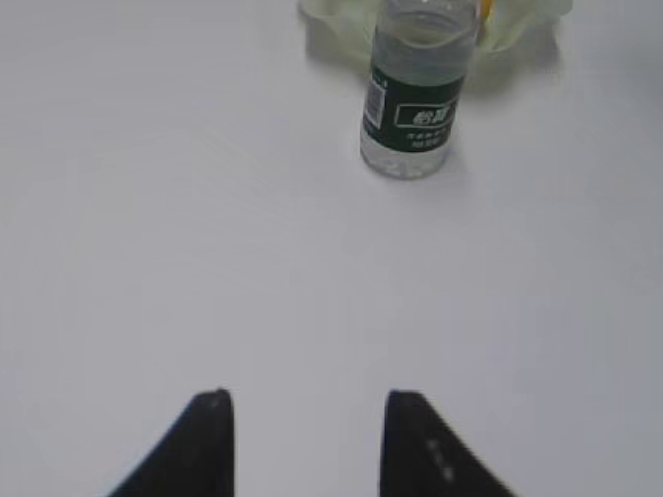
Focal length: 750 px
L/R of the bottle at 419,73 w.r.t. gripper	Right
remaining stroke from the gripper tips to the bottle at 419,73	0.34 m
